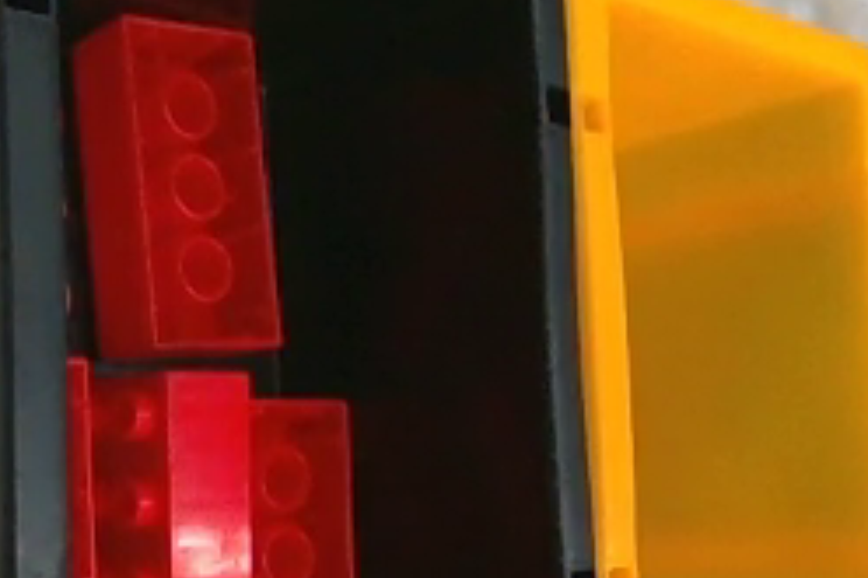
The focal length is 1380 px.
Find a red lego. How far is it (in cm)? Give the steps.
Position in the image: (173, 513)
Edge pixels: (98, 548), (248, 544)
Apparent size = sqrt((248 - 98)**2 + (548 - 544)**2) = 150 px
Actual size ~ 2.8 cm
Distance from the camera = focal length * actual size / apparent size = 1380 * 2.8 / 150 = 25.8 cm
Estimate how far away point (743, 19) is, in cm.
29.6
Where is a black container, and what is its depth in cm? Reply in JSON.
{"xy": [407, 19], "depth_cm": 26.3}
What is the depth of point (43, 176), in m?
0.187
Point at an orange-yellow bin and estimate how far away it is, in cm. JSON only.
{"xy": [733, 176], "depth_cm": 35.0}
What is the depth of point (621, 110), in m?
0.331
